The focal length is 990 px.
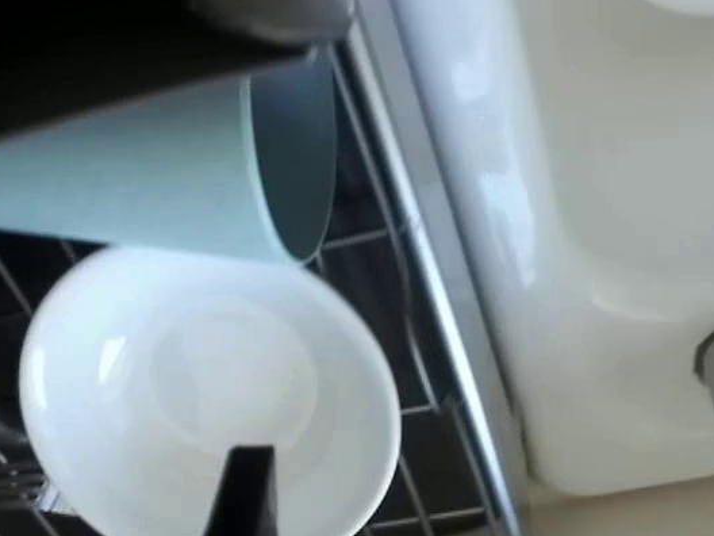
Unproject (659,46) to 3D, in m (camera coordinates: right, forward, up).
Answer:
(0.111, 0.374, 0.081)

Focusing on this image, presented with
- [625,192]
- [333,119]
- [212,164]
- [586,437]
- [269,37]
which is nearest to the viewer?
[269,37]

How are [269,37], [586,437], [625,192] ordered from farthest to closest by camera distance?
[586,437] → [625,192] → [269,37]

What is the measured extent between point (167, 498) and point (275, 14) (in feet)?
0.762

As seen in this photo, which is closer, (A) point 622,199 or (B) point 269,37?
(B) point 269,37

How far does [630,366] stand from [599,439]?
47 mm

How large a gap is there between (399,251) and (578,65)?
96mm

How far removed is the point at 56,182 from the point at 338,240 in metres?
0.131

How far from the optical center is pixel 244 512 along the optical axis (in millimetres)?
129

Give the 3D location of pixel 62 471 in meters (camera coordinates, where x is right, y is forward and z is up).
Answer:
(-0.111, 0.370, -0.077)

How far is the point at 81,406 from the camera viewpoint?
37.1cm

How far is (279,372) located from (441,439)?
0.112m

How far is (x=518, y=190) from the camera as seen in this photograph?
0.406 m

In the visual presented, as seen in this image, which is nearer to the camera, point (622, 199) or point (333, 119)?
point (333, 119)

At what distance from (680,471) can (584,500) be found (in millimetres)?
51

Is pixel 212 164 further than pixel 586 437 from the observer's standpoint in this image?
No

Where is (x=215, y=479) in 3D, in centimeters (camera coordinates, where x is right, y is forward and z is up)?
(-5.8, 39.9, -8.7)

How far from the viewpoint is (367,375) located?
35.5 cm

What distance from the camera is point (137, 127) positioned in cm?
27.0

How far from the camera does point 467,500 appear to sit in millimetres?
483

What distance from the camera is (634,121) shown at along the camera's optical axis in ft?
1.288

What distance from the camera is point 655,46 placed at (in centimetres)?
37.4

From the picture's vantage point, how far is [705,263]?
43.0 centimetres
